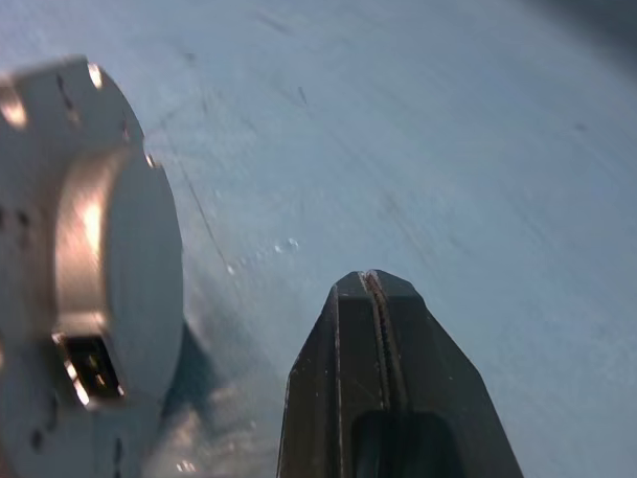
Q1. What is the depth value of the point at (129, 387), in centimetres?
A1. approx. 8.8 cm

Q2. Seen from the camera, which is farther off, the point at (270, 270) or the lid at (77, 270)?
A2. the point at (270, 270)

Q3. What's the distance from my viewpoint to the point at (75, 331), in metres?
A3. approx. 0.075 m

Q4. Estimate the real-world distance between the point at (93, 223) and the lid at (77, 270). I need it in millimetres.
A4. approx. 9 mm

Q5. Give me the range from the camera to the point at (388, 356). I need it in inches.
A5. approx. 2.6 in

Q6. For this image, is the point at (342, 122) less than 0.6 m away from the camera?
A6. yes

